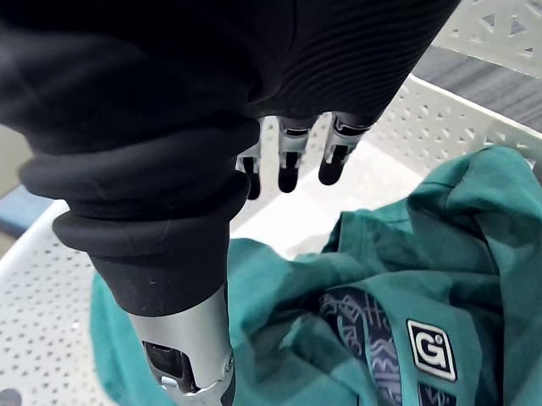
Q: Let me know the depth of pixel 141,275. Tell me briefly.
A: Estimated at 0.062 m.
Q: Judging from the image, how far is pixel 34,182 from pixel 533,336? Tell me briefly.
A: I get 0.163 m.
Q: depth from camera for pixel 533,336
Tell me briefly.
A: The camera is 0.094 m from pixel 533,336.
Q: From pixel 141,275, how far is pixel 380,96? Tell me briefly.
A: 0.090 m
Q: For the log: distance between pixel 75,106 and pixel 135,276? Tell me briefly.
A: roughly 0.039 m
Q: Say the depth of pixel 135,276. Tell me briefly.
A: Depth: 0.062 m.
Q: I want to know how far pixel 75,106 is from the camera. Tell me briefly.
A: 0.040 m, roughly.
